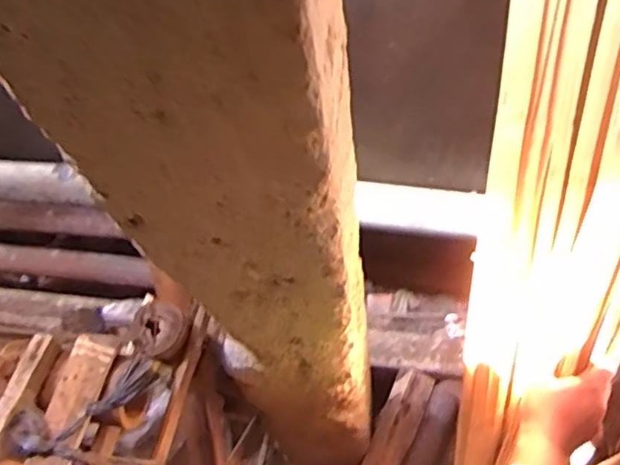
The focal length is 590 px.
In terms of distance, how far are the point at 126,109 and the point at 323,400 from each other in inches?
20.02

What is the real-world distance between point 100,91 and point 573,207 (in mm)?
531

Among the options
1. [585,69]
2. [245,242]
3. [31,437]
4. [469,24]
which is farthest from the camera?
[469,24]

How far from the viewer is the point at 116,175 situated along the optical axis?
0.40 meters

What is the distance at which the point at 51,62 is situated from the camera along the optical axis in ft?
1.02

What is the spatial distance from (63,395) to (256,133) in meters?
0.37

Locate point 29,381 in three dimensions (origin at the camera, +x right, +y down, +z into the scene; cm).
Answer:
(-25.0, 13.6, 57.1)

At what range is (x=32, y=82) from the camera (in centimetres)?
32.7

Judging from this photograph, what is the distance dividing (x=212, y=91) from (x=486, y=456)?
0.70 m

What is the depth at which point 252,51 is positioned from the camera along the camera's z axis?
0.891 feet

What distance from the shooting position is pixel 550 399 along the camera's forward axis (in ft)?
2.02

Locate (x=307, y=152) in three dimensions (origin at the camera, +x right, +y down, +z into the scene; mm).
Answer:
(-1, -43, 325)

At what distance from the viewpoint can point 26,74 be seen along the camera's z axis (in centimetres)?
32.3

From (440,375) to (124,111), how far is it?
948mm

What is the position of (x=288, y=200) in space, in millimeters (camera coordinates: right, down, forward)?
(-12, -20, 371)

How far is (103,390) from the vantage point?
0.57 meters

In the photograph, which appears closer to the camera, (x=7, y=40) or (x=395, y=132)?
(x=7, y=40)

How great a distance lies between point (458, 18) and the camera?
100.7 centimetres

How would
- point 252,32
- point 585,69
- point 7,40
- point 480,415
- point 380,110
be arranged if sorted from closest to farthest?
1. point 252,32
2. point 7,40
3. point 585,69
4. point 480,415
5. point 380,110

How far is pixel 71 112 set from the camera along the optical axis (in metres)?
0.35

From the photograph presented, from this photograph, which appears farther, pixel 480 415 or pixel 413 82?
pixel 413 82

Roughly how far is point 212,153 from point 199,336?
369 millimetres

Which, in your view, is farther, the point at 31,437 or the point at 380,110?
the point at 380,110
